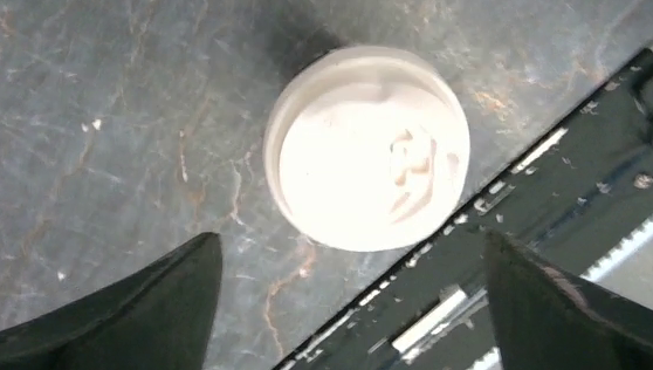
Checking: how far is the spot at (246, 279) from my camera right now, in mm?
363
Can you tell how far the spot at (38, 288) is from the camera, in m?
0.349
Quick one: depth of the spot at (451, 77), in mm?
322
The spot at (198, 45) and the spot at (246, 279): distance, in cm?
16.2
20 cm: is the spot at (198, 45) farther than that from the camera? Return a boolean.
true
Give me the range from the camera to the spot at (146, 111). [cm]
31.2
